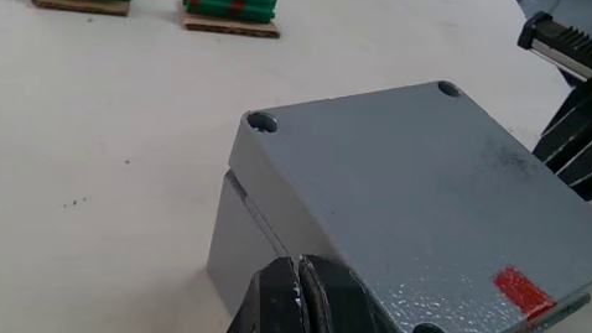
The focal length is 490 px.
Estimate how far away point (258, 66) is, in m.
0.234
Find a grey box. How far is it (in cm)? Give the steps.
Location: (403, 185)
Endpoints: (230, 155), (584, 288)
Apparent span = sqrt((584 - 230)^2 + (288 - 155)^2) = 378 px
Real span ≈ 8.6 cm
Distance = focal length * real span / apparent span = 490 * 8.6 / 378 = 11.1 cm
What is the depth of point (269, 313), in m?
0.075
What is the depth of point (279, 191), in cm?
10.9
